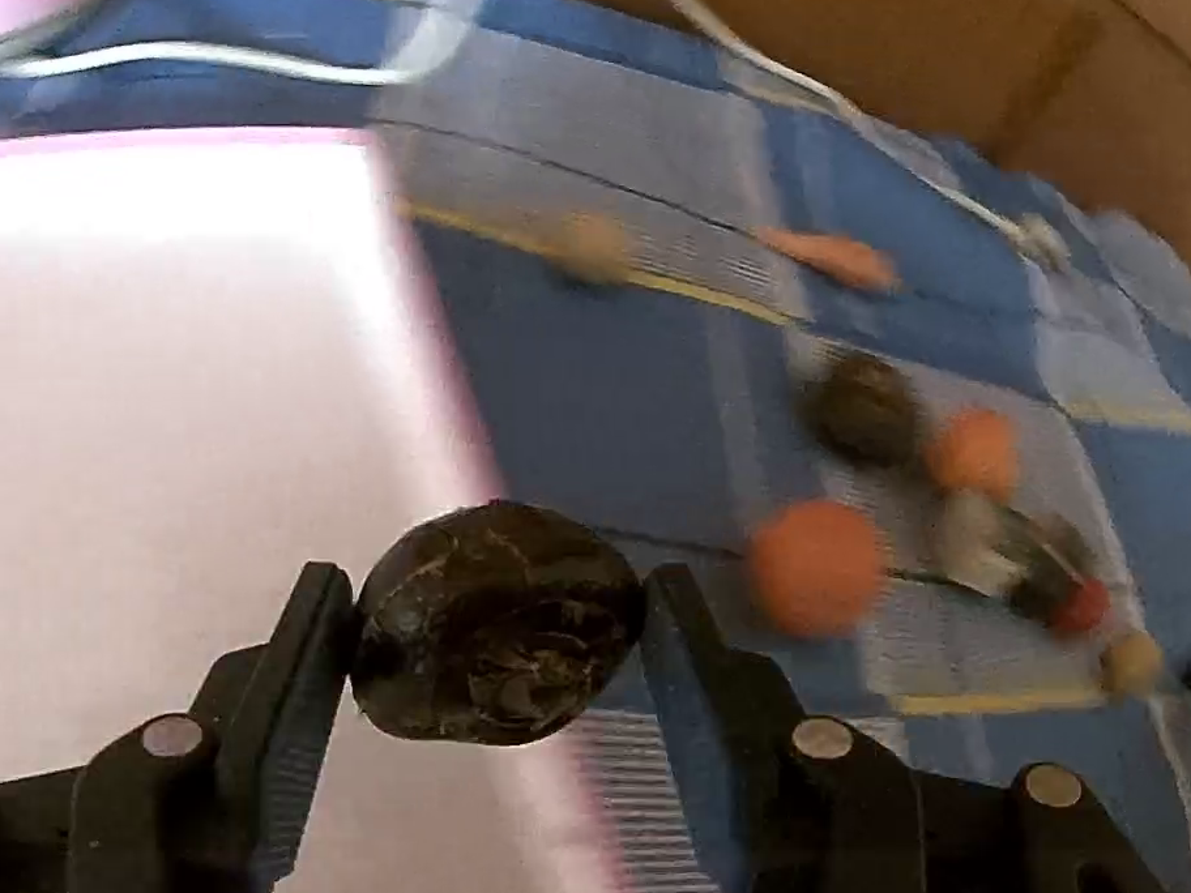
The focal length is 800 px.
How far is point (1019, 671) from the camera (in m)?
0.225
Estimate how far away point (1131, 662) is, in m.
0.221
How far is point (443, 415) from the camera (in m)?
0.184
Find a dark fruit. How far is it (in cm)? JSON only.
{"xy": [500, 640], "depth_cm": 9.7}
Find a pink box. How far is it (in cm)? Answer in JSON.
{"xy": [43, 454], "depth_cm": 17.6}
